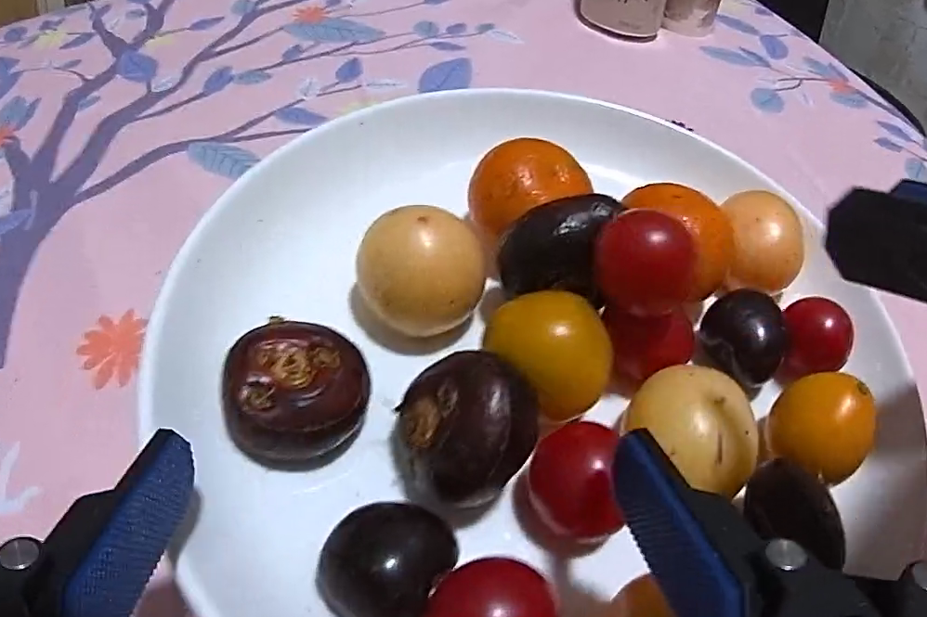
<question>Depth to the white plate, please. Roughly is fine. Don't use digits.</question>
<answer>Seven inches.</answer>
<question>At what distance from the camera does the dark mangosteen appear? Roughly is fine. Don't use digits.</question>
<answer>Five inches.</answer>
